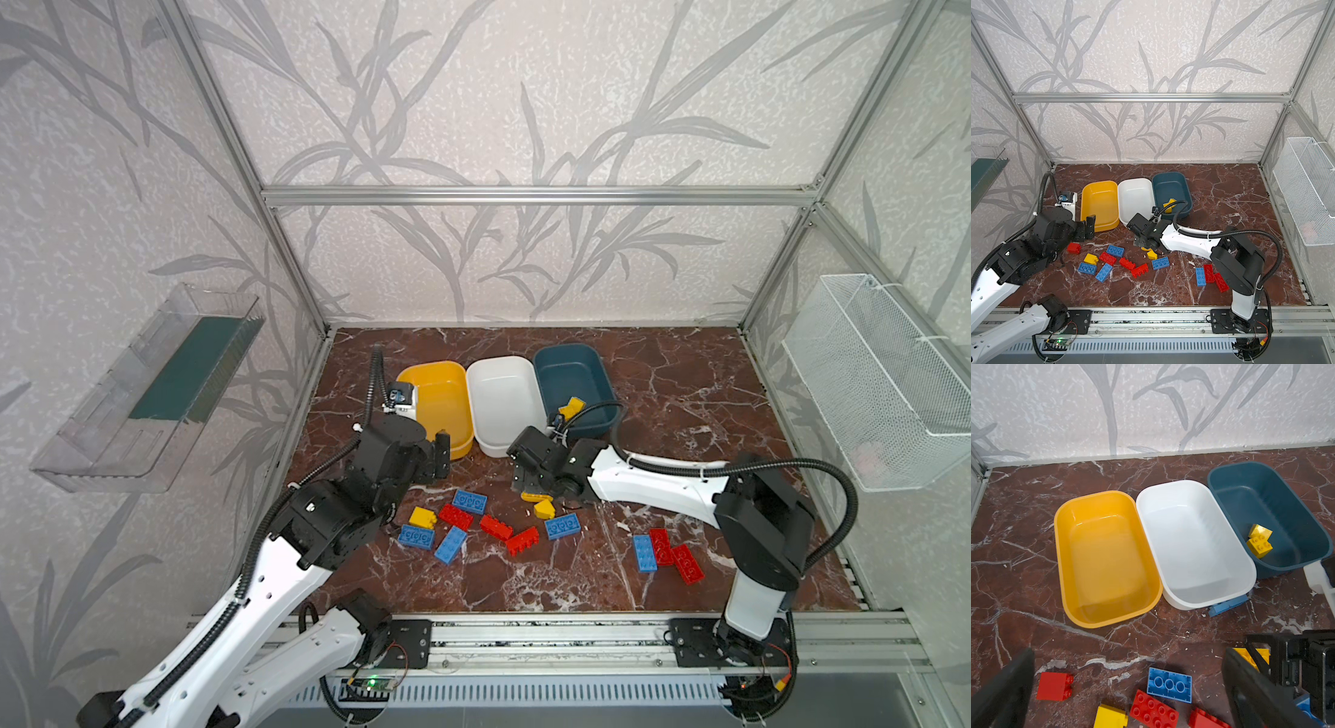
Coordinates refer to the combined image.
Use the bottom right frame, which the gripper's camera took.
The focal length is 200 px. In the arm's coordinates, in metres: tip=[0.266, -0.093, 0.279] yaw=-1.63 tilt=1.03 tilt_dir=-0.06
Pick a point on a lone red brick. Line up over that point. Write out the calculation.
Lone red brick: at (1055, 686)
Where the gripper would land: (1125, 677)
Error right in the picture ≈ -0.103 m
Error up in the picture ≈ -0.010 m
Picture right, in the arm's axes = (cos(yaw), sin(yaw)) = (cos(-1.63), sin(-1.63)) = (-0.059, -0.998)
Picture up, in the arm's axes = (-sin(yaw), cos(yaw)) = (0.998, -0.059)
Move = error right × picture right + error up × picture up = -0.103 × (-0.059, -0.998) + (-0.010) × (0.998, -0.059) = (-0.004, 0.103) m
New position = tip + move = (0.266, -0.093) + (-0.004, 0.103) = (0.262, 0.010) m
Length of the move = √((-0.004)² + 0.103²) = 0.103 m
Lined up already (within 0.02 m)? 0.103 ≥ 0.02, so no
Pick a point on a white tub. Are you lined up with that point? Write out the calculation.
White tub: at (1190, 544)
Where the gripper would land: (1125, 677)
Error right in the picture ≈ 0.139 m
Error up in the picture ≈ 0.227 m
Picture right, in the arm's axes = (cos(yaw), sin(yaw)) = (cos(-1.63), sin(-1.63)) = (-0.059, -0.998)
Picture up, in the arm's axes = (-sin(yaw), cos(yaw)) = (0.998, -0.059)
Move = error right × picture right + error up × picture up = 0.139 × (-0.059, -0.998) + 0.227 × (0.998, -0.059) = (0.218, -0.152) m
New position = tip + move = (0.266, -0.093) + (0.218, -0.152) = (0.484, -0.245) m
Length of the move = √(0.218² + (-0.152)²) = 0.266 m
Lined up (within 0.02 m)? 0.266 ≥ 0.02, so no
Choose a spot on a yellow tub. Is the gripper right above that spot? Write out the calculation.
Yellow tub: at (1105, 559)
Where the gripper would land: (1125, 677)
Error right in the picture ≈ -0.042 m
Error up in the picture ≈ 0.195 m
Picture right, in the arm's axes = (cos(yaw), sin(yaw)) = (cos(-1.63), sin(-1.63)) = (-0.059, -0.998)
Picture up, in the arm's axes = (-sin(yaw), cos(yaw)) = (0.998, -0.059)
Move = error right × picture right + error up × picture up = -0.042 × (-0.059, -0.998) + 0.195 × (0.998, -0.059) = (0.197, 0.030) m
New position = tip + move = (0.266, -0.093) + (0.197, 0.030) = (0.463, -0.063) m
Length of the move = √(0.197² + 0.030²) = 0.199 m
Lined up (within 0.02 m)? 0.199 ≥ 0.02, so no
